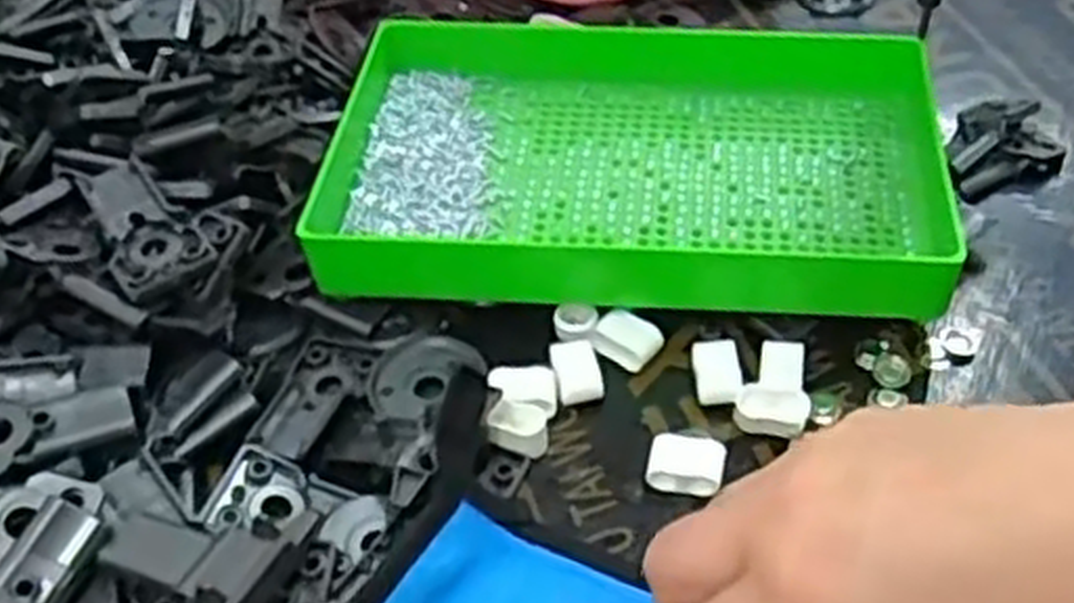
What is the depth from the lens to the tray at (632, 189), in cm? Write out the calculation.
Edges: (301, 210), (964, 227)
Physical size parallel to the image plane ≈ 27.7 cm
Size in the image = √((964 − 301)² + (227 − 210)²) = 663 px
Focal length ≈ 1190 px
Distance from the camera = focal length × physical size ÷ size in the image = 1190 × 27.7 ÷ 663 = 49.7 cm
